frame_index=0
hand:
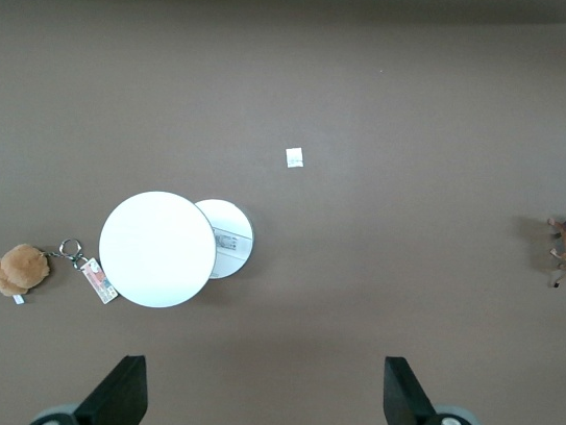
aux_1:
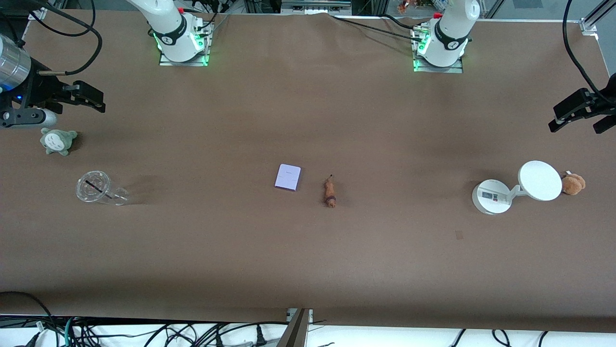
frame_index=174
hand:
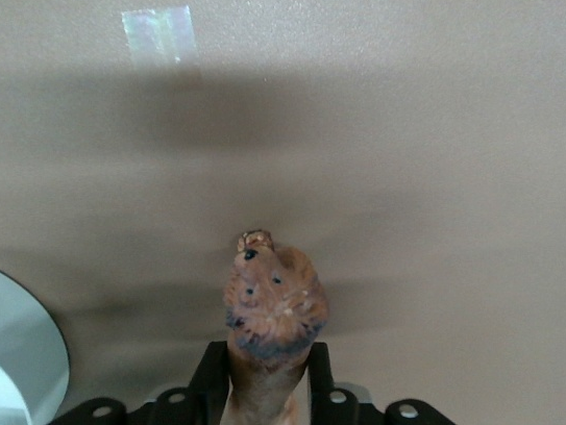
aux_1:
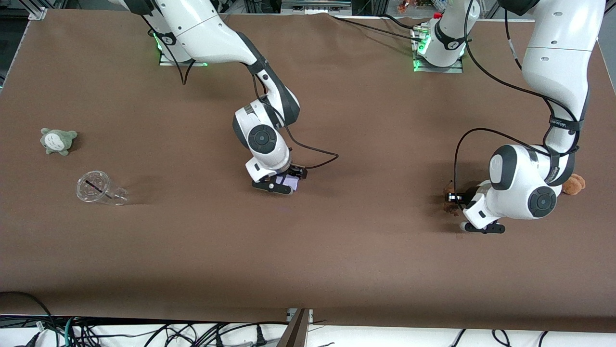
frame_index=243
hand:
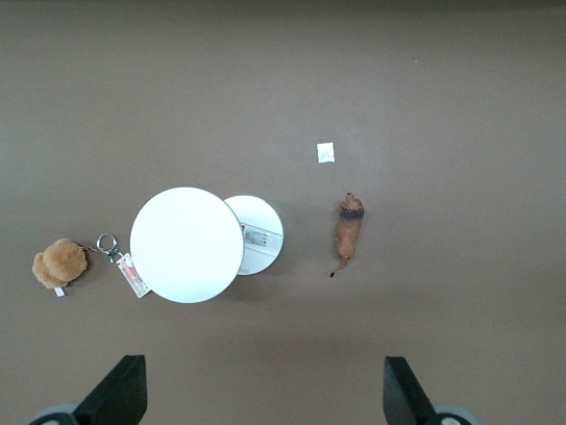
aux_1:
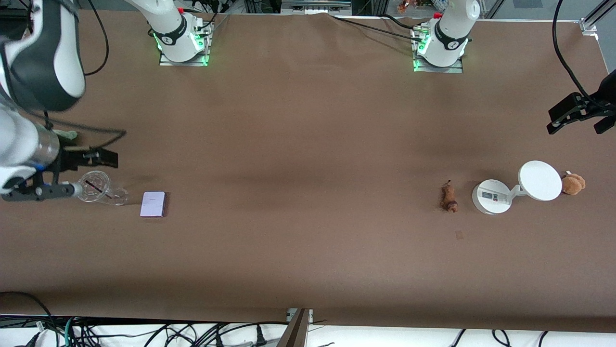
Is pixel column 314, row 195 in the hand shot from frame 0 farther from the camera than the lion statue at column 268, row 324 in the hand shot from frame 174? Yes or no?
Yes.
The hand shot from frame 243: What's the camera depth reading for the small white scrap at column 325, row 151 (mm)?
618
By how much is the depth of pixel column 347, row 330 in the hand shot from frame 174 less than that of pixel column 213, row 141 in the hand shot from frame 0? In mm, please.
424
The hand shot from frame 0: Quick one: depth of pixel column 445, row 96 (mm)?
635
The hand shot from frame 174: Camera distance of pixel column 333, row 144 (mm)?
169
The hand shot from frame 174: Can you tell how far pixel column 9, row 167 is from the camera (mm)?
158
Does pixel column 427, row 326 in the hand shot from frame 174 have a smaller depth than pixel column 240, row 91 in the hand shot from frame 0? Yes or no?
Yes.
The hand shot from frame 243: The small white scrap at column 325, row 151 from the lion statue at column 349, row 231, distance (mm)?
135
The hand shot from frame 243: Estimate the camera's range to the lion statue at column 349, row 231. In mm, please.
563
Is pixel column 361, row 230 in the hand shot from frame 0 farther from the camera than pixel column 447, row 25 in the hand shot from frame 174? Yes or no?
Yes.
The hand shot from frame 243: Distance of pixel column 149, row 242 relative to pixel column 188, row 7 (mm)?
412
